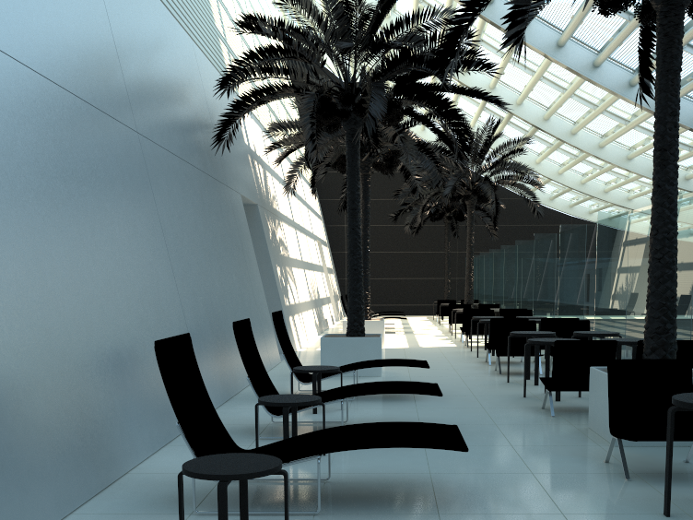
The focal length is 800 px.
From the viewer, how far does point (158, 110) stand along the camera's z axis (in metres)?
10.7

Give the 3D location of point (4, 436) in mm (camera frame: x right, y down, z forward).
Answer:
(-2008, 1034, 4701)

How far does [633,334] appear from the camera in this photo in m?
12.4

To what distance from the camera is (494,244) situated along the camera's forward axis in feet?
125

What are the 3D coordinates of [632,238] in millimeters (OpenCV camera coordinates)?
(4500, -340, 12649)

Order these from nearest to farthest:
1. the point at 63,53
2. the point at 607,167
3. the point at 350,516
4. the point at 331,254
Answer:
the point at 350,516 → the point at 63,53 → the point at 607,167 → the point at 331,254

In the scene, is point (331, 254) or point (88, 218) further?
point (331, 254)

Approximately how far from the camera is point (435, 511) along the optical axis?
17.0 feet

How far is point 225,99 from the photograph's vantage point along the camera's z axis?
1676cm

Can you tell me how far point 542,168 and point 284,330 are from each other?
73.8 ft

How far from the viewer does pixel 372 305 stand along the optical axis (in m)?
38.3

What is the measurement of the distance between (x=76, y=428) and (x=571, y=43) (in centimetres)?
1667

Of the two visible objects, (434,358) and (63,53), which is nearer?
(63,53)

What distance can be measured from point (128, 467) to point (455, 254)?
3249 cm

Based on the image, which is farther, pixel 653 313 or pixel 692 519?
pixel 653 313

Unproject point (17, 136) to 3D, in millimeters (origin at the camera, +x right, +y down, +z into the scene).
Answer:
(-2377, -869, 6140)

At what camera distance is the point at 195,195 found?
1168 centimetres

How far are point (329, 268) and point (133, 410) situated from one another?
91.4ft

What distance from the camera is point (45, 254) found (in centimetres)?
603

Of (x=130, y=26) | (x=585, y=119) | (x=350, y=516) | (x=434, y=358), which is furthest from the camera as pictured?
(x=585, y=119)

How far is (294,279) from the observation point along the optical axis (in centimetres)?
2106

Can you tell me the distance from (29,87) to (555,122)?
21016mm

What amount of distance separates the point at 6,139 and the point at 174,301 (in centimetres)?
348
